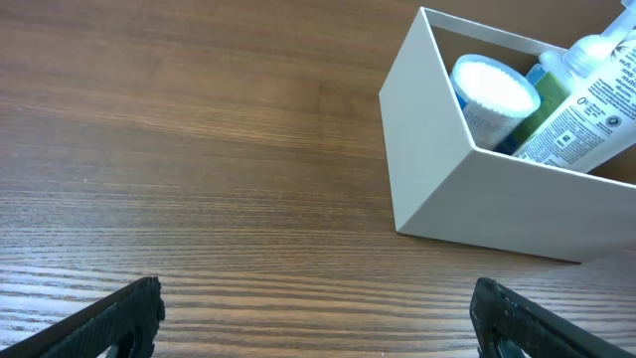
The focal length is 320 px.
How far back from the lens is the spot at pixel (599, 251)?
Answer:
26.6 cm
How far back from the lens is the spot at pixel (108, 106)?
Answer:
26.8 cm
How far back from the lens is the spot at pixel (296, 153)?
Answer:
28.7 cm
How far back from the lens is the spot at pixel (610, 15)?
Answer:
61.5 cm
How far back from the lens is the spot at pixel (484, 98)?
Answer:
26.6 cm
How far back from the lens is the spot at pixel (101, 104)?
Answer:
26.8 cm
